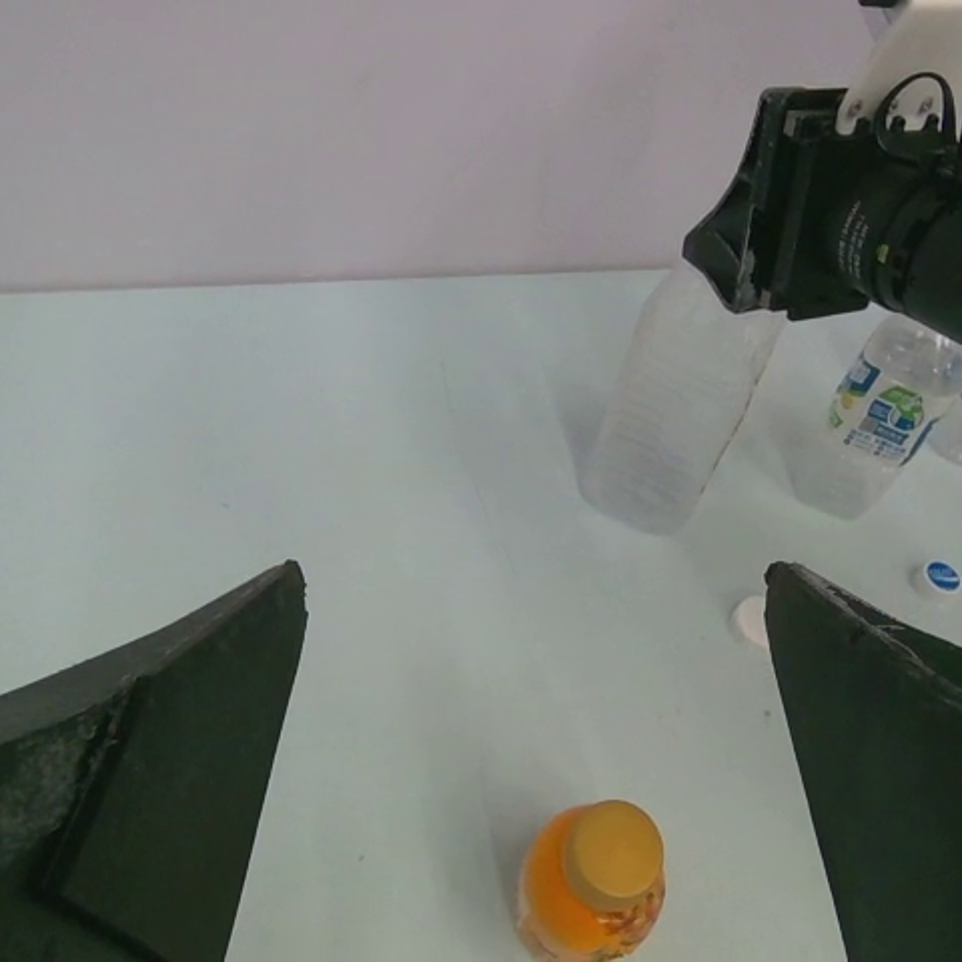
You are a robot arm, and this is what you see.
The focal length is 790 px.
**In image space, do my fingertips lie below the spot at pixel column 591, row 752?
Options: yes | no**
no

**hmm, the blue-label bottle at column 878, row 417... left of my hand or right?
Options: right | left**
right

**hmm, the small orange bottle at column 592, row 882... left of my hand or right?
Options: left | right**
right

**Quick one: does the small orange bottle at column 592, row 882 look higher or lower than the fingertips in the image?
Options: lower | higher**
lower

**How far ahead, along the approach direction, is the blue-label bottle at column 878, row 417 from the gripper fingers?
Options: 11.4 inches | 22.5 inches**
11.4 inches

